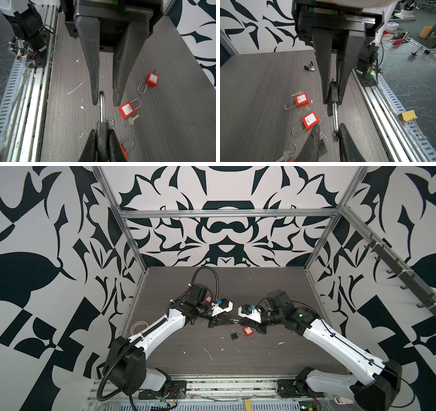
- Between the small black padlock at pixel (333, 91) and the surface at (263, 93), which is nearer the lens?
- the small black padlock at pixel (333, 91)
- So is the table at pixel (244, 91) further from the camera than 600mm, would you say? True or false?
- false
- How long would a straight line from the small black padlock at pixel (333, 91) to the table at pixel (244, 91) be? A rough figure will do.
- 477mm
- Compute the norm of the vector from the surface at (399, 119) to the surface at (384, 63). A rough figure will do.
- 306mm
